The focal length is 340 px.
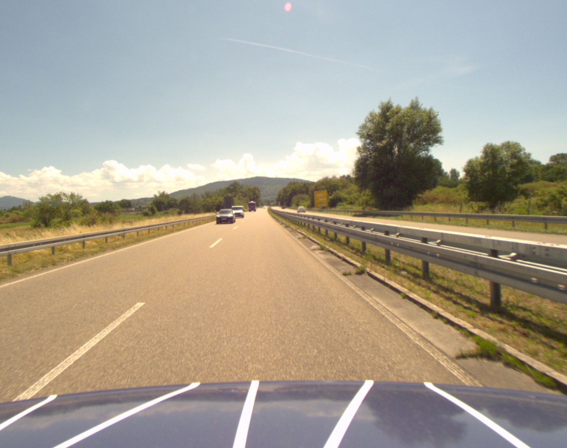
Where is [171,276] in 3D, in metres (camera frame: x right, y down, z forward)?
(-2.89, 1.33, 8.39)

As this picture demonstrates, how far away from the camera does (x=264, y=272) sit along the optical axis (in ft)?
28.9

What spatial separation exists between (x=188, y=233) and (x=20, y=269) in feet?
45.2

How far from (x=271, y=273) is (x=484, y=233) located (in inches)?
585

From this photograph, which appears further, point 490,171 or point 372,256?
point 490,171

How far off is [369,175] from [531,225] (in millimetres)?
25542

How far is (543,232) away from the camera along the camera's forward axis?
698 inches

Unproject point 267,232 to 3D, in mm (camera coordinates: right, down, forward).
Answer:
(-1219, 586, 22445)

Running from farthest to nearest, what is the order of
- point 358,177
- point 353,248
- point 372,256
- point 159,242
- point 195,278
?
point 358,177 → point 159,242 → point 353,248 → point 372,256 → point 195,278

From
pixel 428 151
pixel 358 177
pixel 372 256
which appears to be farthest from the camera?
pixel 358 177

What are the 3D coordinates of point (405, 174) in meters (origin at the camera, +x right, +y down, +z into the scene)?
(15.53, -6.48, 44.82)

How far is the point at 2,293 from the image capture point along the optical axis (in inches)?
269

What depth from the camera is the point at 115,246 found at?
1441cm

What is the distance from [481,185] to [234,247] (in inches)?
1975

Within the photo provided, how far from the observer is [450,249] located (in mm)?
5843

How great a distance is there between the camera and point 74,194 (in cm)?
4681

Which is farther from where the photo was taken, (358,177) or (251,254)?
(358,177)

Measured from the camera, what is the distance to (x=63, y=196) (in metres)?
48.5

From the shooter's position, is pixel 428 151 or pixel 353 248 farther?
pixel 428 151

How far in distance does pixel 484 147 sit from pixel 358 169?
20502 mm

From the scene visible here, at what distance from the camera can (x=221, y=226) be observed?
98.5 ft

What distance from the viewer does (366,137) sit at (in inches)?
1838

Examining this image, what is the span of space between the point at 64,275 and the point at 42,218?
4688 centimetres
